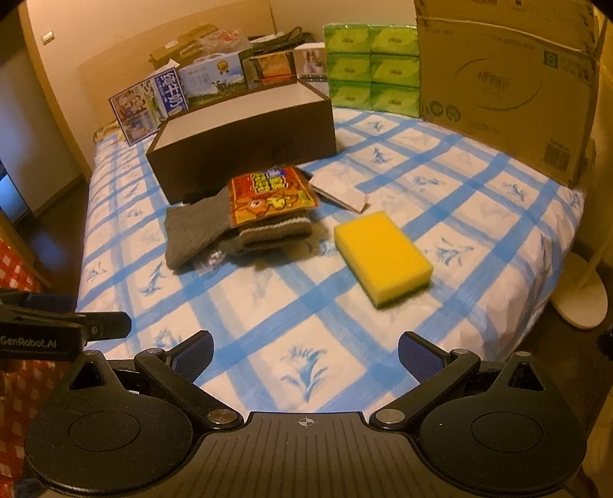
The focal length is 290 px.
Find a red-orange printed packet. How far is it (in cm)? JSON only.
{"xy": [275, 190], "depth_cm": 36.7}
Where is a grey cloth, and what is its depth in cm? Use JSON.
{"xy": [192, 227], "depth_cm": 38.1}
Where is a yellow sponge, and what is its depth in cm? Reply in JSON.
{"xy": [384, 260], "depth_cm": 29.5}
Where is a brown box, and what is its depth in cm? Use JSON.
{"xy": [277, 125], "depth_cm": 45.3}
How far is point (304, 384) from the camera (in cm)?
25.2
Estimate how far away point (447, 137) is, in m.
0.513
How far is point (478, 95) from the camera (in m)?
0.435
